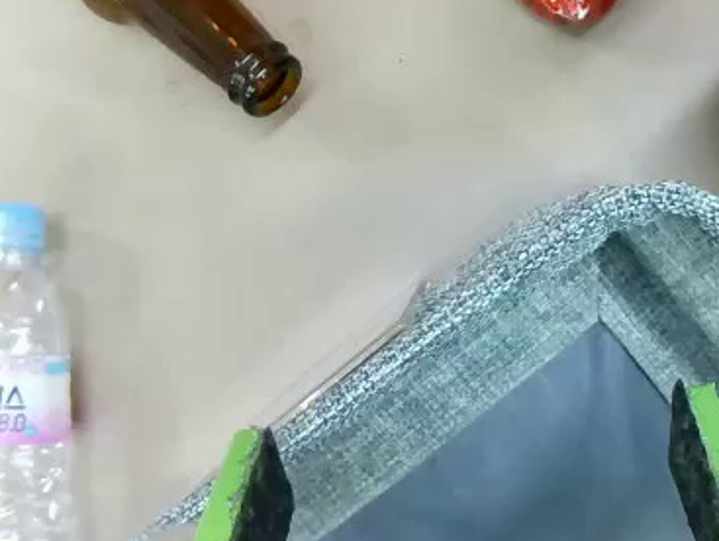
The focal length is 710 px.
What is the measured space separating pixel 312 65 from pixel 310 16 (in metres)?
0.02

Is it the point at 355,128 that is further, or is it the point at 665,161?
the point at 355,128

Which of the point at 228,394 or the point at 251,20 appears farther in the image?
the point at 228,394

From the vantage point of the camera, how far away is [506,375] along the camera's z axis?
0.23 metres

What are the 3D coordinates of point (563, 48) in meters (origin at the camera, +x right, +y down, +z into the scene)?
(0.073, -0.081, 0.242)

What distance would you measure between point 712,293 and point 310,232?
0.15m

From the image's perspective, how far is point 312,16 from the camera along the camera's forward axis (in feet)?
0.89

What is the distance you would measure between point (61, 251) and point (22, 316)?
0.151ft

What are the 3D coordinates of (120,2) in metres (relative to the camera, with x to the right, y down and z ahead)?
(-0.094, -0.101, 0.251)

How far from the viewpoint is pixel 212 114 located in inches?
11.01

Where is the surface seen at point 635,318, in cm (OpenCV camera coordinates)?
(8.8, 1.6, 21.7)

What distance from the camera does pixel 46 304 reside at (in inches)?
10.65

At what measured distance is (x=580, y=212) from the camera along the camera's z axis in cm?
16.2

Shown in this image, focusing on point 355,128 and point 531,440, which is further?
point 355,128

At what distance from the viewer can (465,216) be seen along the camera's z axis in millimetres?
249

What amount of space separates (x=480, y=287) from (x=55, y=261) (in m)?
0.21

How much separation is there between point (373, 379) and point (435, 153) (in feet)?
0.36

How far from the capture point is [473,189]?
24.8cm

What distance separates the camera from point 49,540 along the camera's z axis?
261mm

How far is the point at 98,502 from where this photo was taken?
287mm

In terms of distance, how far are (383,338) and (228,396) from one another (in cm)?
6.7
